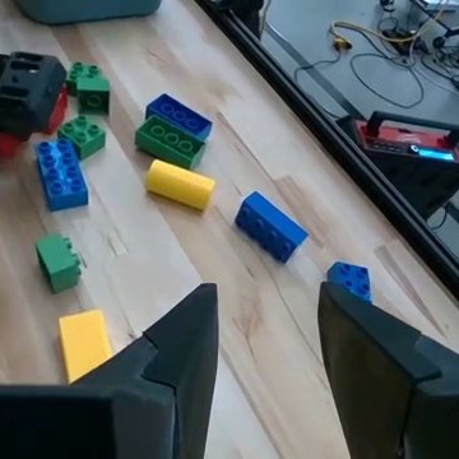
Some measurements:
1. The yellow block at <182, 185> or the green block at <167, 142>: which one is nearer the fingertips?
yellow block
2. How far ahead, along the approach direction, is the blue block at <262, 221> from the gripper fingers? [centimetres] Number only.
25.7
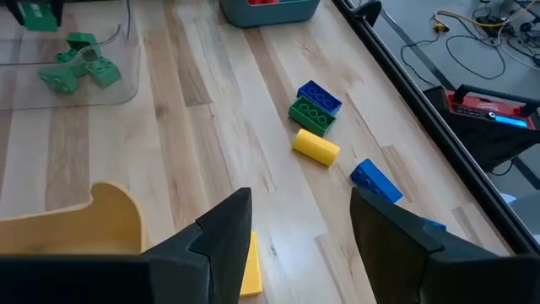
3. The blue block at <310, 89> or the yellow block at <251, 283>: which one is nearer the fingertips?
yellow block
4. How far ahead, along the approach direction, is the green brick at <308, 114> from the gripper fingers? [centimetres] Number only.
30.4
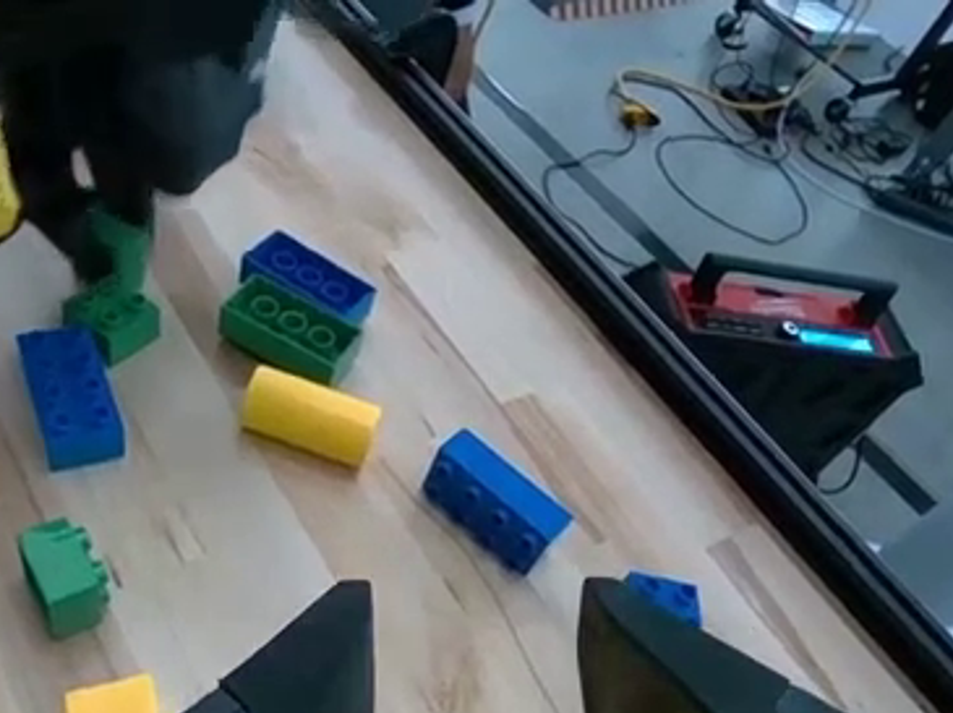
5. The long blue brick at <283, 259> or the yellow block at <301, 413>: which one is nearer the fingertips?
yellow block
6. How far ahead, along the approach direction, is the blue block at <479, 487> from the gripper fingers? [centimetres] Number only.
25.1
